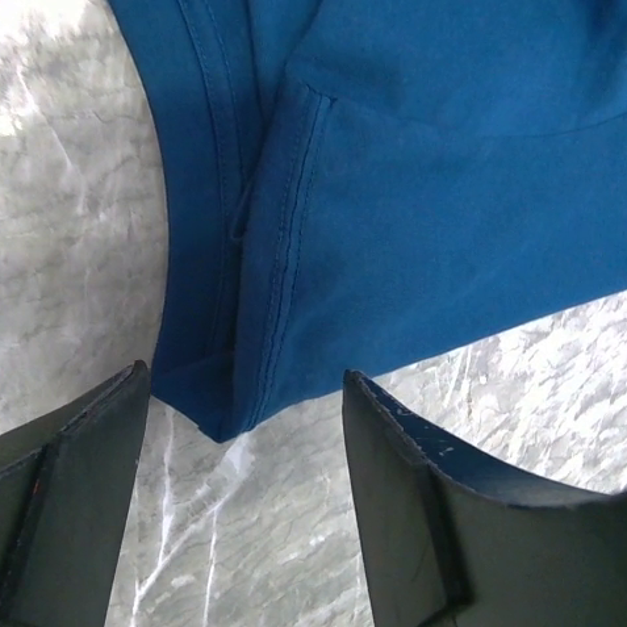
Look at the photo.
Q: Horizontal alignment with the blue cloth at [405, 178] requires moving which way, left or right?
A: right
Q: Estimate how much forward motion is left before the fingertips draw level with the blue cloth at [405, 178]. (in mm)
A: 69
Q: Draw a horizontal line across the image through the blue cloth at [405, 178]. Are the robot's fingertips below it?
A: yes
